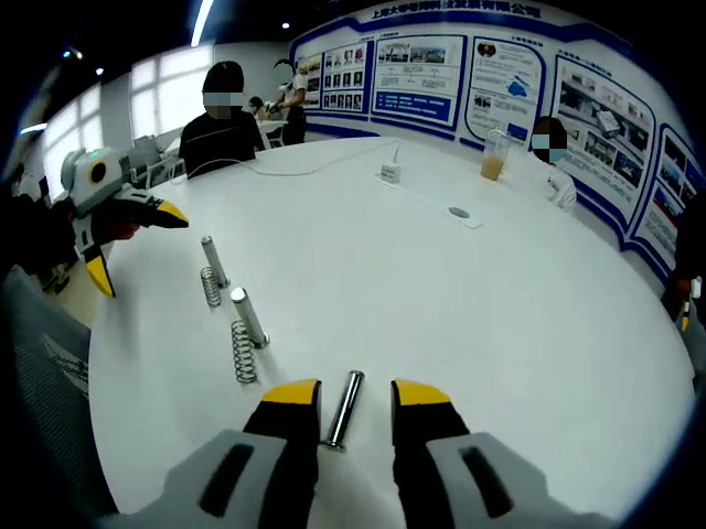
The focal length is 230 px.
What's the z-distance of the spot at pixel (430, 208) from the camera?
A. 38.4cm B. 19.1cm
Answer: A.
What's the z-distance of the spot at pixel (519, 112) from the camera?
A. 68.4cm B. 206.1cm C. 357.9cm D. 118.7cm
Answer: D.
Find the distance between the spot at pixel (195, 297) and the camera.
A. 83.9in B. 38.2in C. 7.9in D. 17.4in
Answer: C.
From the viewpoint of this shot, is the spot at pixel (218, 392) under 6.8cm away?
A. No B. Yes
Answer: A.
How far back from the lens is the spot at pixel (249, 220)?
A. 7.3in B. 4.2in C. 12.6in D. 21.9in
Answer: C.
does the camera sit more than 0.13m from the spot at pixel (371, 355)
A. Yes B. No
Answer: A.
